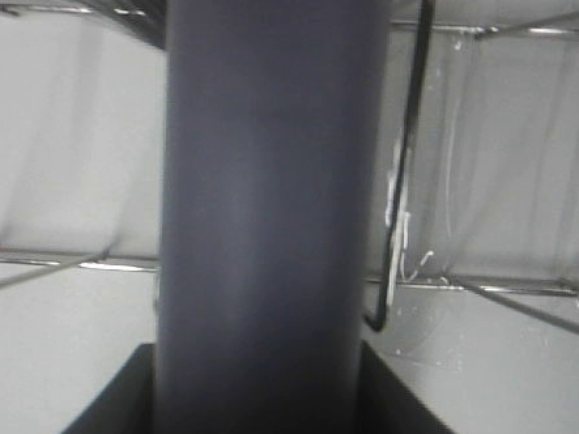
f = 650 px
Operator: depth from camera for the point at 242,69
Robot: 0.086 m.
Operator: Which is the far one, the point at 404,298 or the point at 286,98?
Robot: The point at 404,298.
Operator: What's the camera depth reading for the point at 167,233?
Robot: 0.092 m.
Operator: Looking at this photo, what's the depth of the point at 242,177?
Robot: 0.087 m.
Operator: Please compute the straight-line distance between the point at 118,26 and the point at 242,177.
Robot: 0.136 m.
